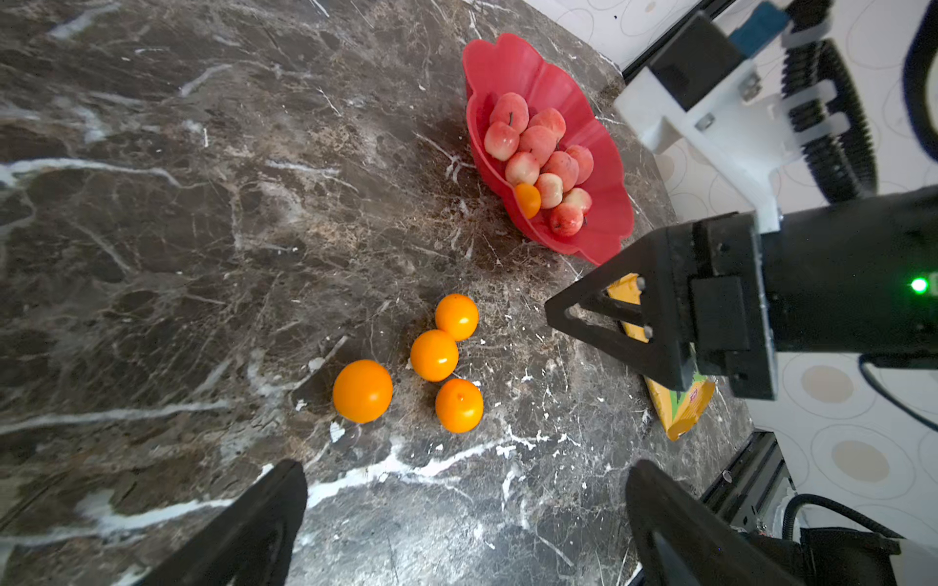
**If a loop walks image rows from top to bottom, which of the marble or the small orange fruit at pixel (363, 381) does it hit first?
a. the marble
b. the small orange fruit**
a

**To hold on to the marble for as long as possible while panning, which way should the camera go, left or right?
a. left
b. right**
a

